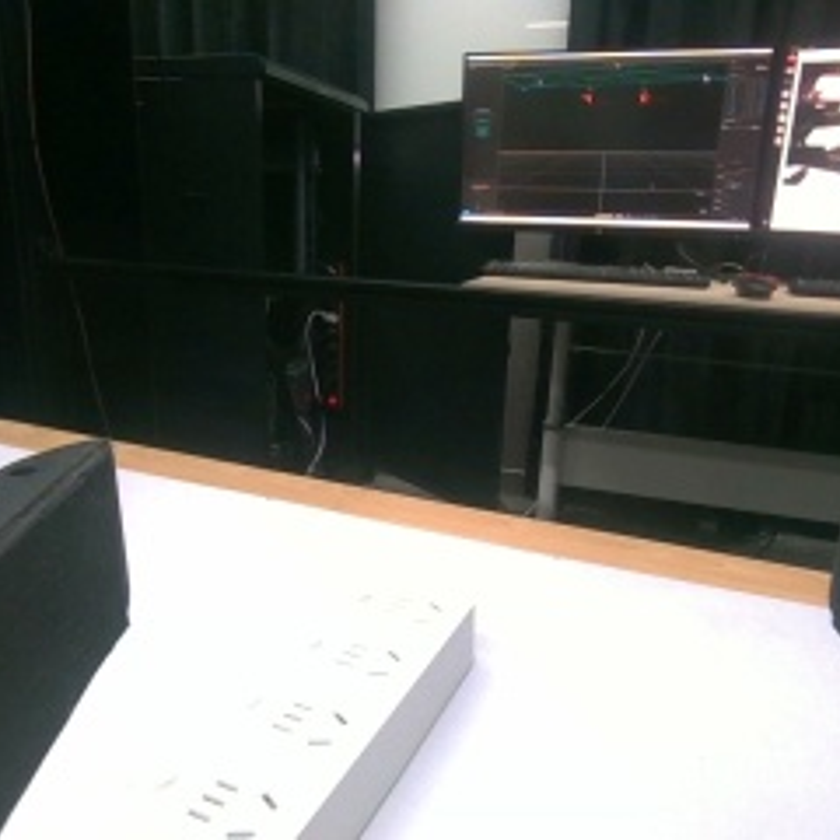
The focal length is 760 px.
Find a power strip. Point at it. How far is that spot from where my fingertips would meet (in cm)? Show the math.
Where the fingertips would meet: at (451, 463), depth ≈ 11.2 cm
Power strip: at (295, 775), depth ≈ 23.1 cm
Forward = object depth − fingertip depth = 23.1 − 11.2 = 11.9 cm
Right of the fingertips ≈ -3.8 cm
Down from the fingertips ≈ 10.2 cm
Distance = √(forward² + right² + down²) = √(11.9² + (-3.8)² + 10.2²) = 16.1 cm
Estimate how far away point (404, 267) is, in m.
2.246
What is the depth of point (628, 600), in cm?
41.0
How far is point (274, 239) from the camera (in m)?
1.979
